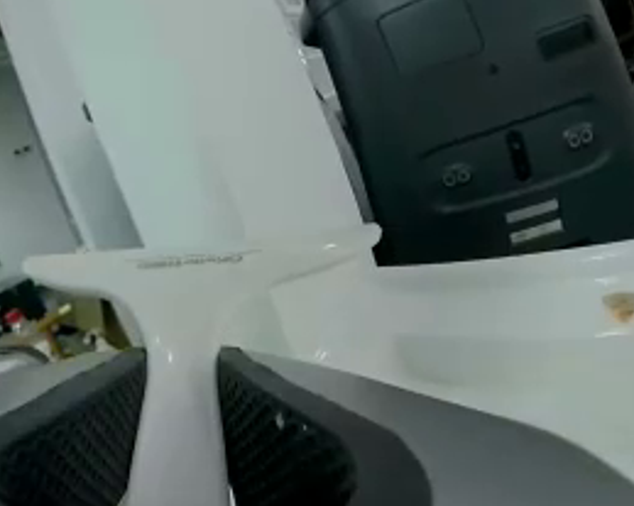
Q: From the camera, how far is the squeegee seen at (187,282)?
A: 125 millimetres.
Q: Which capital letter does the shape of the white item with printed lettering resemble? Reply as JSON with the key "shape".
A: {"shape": "T"}
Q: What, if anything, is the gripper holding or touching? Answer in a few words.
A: The handle of a white squeegee-like tool
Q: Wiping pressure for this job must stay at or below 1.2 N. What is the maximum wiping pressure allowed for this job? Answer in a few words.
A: 1.2 N
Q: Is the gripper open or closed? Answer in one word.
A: Closed
